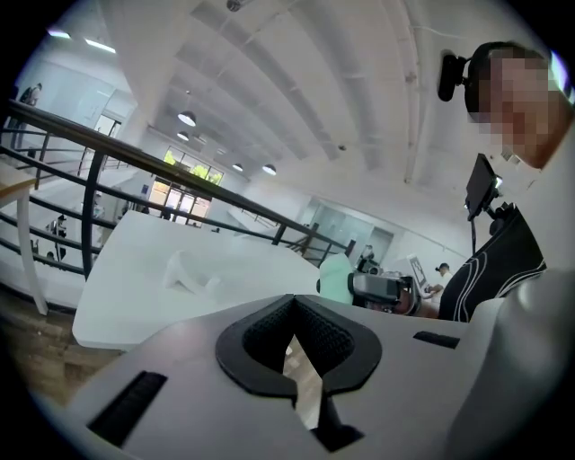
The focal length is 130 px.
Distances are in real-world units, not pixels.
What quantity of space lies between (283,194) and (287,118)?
3.083 metres

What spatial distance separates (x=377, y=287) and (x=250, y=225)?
21.061 feet

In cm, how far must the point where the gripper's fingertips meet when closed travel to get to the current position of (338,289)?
6.5

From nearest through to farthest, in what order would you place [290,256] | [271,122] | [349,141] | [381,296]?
1. [381,296]
2. [290,256]
3. [349,141]
4. [271,122]

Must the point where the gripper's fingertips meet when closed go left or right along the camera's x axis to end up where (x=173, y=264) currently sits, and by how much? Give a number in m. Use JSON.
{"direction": "left", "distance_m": 0.279}

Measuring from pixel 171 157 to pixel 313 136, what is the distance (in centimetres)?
695.4

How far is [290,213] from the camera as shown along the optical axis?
5.660m

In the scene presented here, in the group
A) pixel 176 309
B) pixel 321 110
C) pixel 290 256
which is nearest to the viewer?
pixel 176 309

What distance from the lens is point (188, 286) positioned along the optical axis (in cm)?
27.0

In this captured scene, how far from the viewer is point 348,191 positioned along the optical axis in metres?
4.310

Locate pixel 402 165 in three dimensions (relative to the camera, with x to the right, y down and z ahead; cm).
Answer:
(319.6, -179.6, 301.9)

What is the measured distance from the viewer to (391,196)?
3.482m

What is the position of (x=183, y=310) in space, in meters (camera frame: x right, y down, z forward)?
(-0.231, 0.178, 0.223)

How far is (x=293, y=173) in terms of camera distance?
580.4cm

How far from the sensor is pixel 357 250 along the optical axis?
546.3cm

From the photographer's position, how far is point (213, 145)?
559.4 cm

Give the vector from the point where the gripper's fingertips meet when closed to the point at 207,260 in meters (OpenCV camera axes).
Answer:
(-0.327, 0.069, 0.358)

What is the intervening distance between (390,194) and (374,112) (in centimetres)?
237.6

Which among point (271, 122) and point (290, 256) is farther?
point (271, 122)

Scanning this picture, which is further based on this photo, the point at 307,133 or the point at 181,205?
the point at 181,205

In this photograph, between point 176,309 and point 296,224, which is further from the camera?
point 296,224

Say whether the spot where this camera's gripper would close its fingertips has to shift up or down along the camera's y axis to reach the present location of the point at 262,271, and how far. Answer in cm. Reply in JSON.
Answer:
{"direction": "down", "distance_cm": 15.7}

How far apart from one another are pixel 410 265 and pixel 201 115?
284.27 inches

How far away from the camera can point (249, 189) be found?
712.1cm

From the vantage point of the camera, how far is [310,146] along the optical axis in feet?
15.648

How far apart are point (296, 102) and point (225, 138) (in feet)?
14.501

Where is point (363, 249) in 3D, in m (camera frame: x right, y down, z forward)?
(3.130, 0.892, 5.352)
